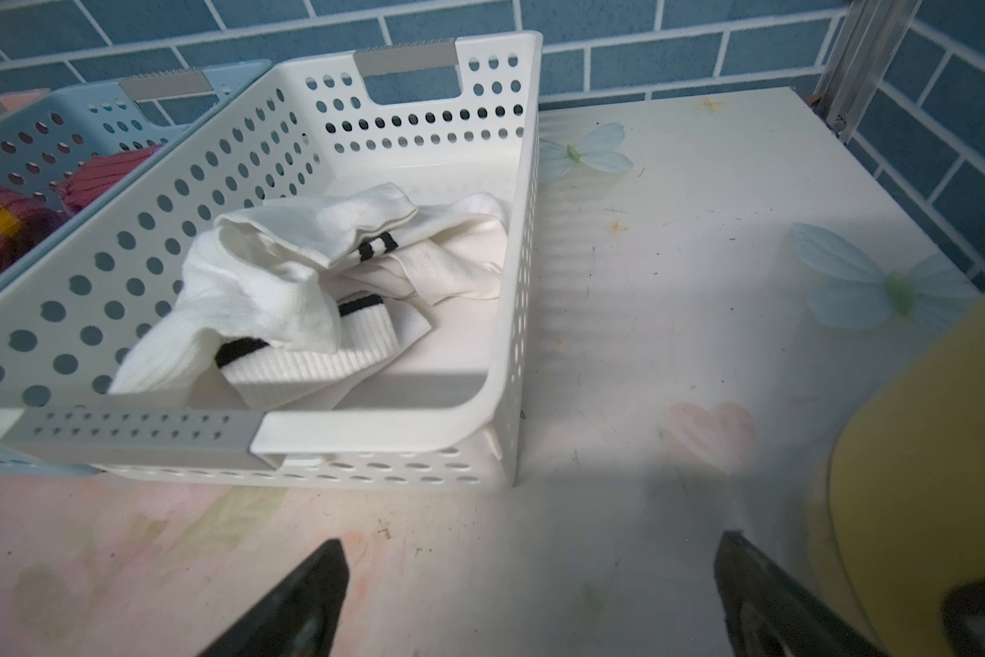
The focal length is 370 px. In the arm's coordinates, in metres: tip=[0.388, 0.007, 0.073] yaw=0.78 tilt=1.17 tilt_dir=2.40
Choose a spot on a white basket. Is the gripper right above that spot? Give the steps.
White basket: pixel (425, 428)
Going straight down, the gripper lands at: (540, 594)
Offset right in the picture ≈ -0.023 m
Offset up in the picture ≈ 0.023 m
Picture right, in the arm's axes = (cos(yaw), sin(yaw)) = (cos(0.78), sin(0.78)) = (0.711, 0.703)
Picture up, in the arm's axes = (-sin(yaw), cos(yaw)) = (-0.703, 0.711)
Move = offset right × picture right + offset up × picture up = -0.023 × (0.711, 0.703) + 0.023 × (-0.703, 0.711) = (-0.033, 0.000) m
Target = tip + move = (0.388, 0.007) + (-0.033, 0.000) = (0.355, 0.007) m
Length of the move = √((-0.033)² + 0.000²) = 0.033 m
Lined up (within 0.02 m)? 0.033 ≥ 0.02, so no
